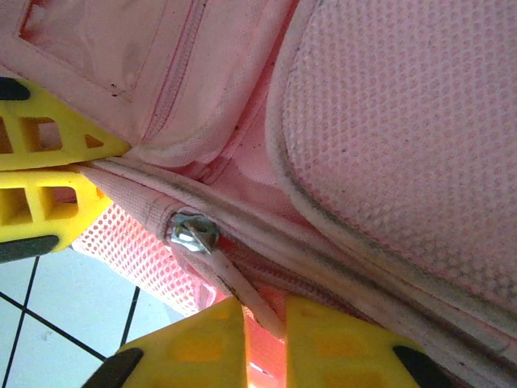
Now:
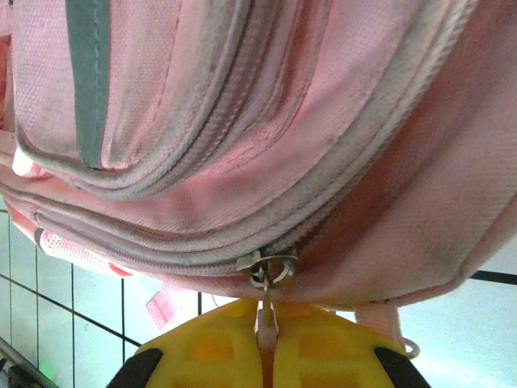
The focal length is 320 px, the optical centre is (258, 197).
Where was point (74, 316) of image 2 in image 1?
[27, 316]
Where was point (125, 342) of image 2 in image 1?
hidden
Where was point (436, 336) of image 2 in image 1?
out of view
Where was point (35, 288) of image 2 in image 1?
out of view
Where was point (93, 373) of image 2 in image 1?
out of view
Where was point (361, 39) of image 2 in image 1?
out of view
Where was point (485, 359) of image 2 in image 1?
out of view
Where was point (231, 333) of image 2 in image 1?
on the gripper
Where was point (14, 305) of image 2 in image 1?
out of view
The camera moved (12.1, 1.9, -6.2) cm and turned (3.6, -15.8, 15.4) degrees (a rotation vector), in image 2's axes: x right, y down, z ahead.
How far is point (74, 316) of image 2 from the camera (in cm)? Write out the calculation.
Match in image 1: (27, 316)
Lens distortion: small
With the camera's turn undone = (27, 316) rotated by (-3.6, 15.8, -15.4) degrees = (172, 363)
Shift in x = 172 - 74 = 98 px
Pixels from centre = 172 - 258 = -86 px
Depth = (focal length * move right - pixels from centre * move ahead) / shift = (320 * 12.1 - (-86) * (-6.2)) / 98 = (3872 - 533.2) / 98 = 3338.8 / 98 = 34.1 cm
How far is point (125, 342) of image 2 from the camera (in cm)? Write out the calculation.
Match in image 1: hidden, so can't triangulate
Estimated depth ≈ 28.4 cm
